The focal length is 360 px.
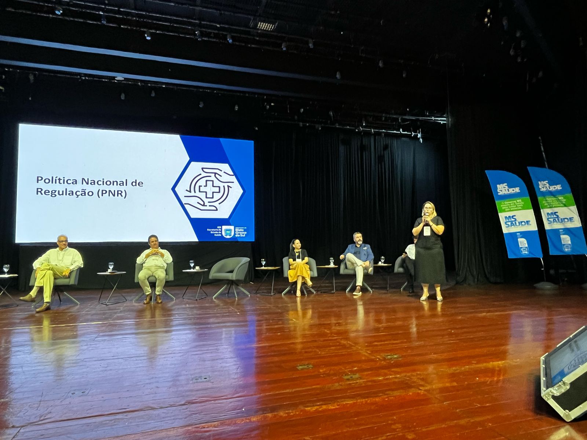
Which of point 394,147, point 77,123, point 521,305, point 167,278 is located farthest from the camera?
point 394,147

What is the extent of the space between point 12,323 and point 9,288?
148 inches

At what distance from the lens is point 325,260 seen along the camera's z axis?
9.03 meters

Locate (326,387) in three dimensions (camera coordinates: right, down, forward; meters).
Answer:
(0.17, 0.84, 1.79)

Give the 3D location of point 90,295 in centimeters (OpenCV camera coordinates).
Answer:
(-353, 131, 623)

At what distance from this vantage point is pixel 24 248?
6.40m

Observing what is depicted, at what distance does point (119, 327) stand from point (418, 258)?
12.0ft

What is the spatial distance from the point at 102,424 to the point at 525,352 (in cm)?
246

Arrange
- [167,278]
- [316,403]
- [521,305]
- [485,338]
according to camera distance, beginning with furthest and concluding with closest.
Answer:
1. [167,278]
2. [521,305]
3. [485,338]
4. [316,403]

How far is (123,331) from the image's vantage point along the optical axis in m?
3.23

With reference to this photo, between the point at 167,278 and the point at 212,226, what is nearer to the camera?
the point at 167,278

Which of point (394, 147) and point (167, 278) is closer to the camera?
point (167, 278)

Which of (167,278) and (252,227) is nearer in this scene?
(167,278)

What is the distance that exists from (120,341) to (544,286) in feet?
21.0

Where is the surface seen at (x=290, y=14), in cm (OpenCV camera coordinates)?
(-4, -307, 536)

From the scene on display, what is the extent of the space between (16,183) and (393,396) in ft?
24.3

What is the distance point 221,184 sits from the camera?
24.9ft

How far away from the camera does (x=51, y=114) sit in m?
6.84

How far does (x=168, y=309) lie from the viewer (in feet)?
14.8

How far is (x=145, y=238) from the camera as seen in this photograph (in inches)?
278

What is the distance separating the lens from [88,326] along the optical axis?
3459 mm

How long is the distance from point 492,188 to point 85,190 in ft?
24.8

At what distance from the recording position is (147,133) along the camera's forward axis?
23.6 ft
